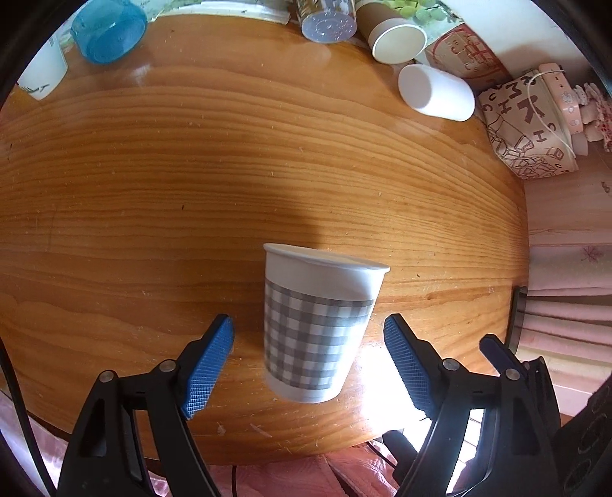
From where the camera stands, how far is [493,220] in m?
0.269

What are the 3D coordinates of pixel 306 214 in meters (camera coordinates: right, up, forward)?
(0.000, 0.029, 0.167)

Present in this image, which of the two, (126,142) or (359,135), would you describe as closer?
(126,142)

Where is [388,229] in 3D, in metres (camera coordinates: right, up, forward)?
(0.070, 0.022, 0.192)

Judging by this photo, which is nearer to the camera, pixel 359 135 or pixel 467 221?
pixel 359 135

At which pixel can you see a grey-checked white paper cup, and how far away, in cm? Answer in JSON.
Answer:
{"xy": [313, 325], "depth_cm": 10.2}

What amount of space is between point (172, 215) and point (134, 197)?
33 millimetres

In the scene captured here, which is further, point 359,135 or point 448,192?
point 448,192

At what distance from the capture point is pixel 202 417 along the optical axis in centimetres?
13.8

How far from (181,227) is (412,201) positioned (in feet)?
0.646

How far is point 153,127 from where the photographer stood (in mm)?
126

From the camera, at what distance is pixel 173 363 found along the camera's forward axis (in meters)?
0.072

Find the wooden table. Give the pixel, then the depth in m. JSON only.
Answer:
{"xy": [191, 172], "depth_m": 0.138}

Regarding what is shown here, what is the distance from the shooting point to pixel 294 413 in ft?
0.537

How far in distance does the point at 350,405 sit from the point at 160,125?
0.922 feet

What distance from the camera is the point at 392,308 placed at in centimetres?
19.5

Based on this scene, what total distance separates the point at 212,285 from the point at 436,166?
9.79 inches

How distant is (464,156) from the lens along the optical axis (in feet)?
0.799

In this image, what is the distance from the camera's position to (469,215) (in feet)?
0.790
